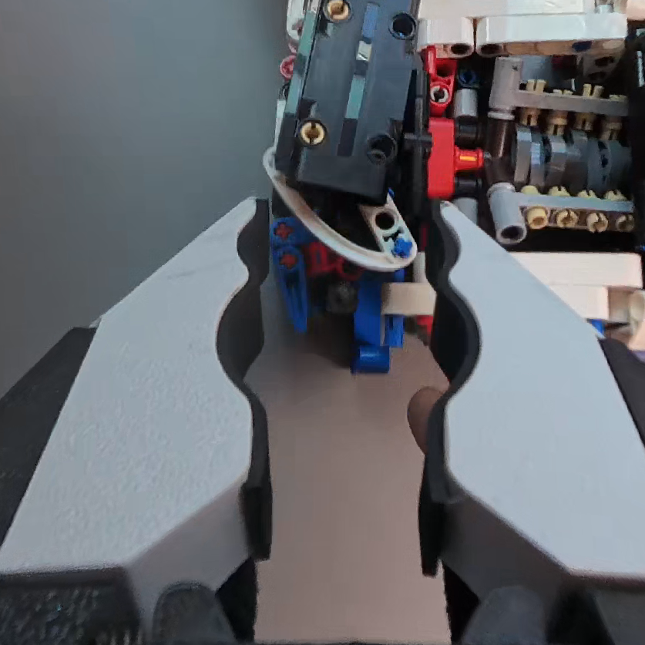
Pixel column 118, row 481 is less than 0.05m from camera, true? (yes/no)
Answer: no
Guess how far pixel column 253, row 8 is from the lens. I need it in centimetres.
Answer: 19.4cm
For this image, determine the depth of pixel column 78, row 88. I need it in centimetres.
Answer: 18.8cm
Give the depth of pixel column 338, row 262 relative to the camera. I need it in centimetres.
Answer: 15.7cm
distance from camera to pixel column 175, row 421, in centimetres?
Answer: 8.1cm
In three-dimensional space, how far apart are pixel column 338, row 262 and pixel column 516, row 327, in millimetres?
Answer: 70mm
